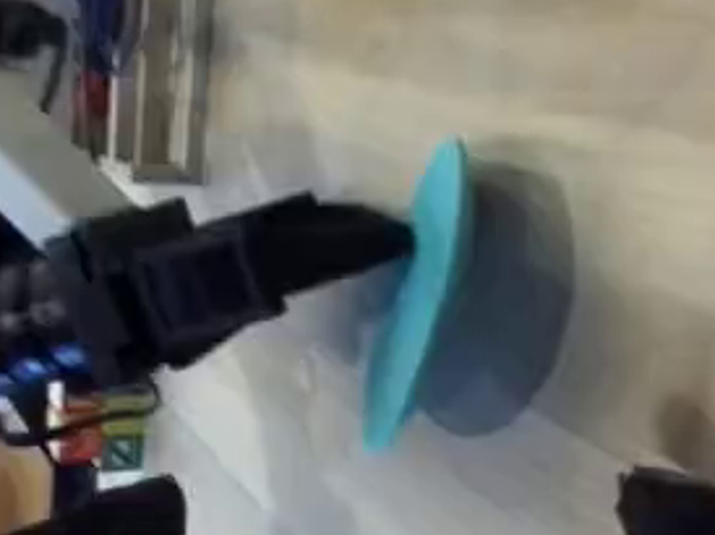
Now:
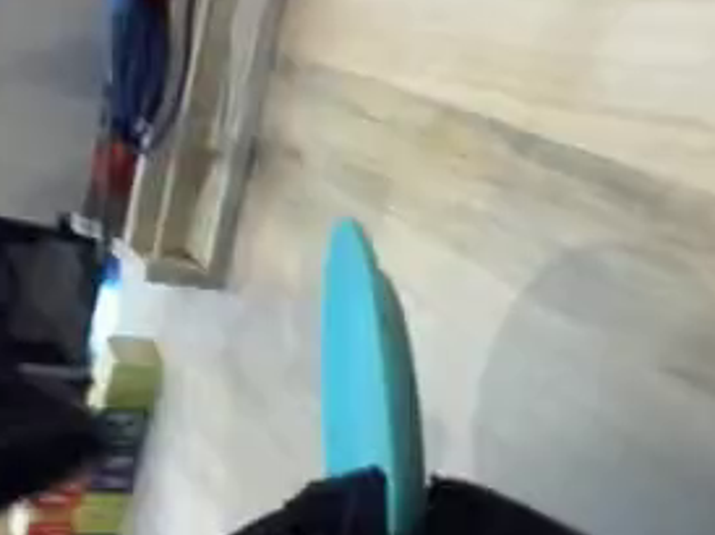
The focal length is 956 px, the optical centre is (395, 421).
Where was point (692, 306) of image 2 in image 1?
[556, 39]
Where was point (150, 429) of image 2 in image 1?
hidden
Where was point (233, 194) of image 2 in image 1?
[198, 87]
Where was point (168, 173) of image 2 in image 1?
[138, 86]
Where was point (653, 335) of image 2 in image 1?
[533, 73]
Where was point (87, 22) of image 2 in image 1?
out of view
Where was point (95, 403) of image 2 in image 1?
hidden
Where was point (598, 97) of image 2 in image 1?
out of view
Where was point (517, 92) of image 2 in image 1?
out of view
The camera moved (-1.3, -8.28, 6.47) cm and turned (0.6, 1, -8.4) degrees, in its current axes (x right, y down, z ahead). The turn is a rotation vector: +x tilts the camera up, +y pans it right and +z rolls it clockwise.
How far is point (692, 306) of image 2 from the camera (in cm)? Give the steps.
In image 1: (556, 39)
Lens distortion: small
With the camera's turn undone = (556, 39) rotated by (-0.6, -1, 8.4) degrees = (591, 78)
Shift in y = 78 − 306 = -228 px
Pixels from centre = 78 − 421 = -343 px
Depth = (focal length × move down − pixels from centre × move ahead) / shift = (956 × (-8.28) − (-343) × 6.47) / (-228) = (-7915.68 − (-2219.21)) / (-228) = -5696.47 / (-228) = 25.0 cm
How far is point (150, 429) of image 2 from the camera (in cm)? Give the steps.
In image 1: hidden, so can't triangulate
Depth ≈ 58.1 cm
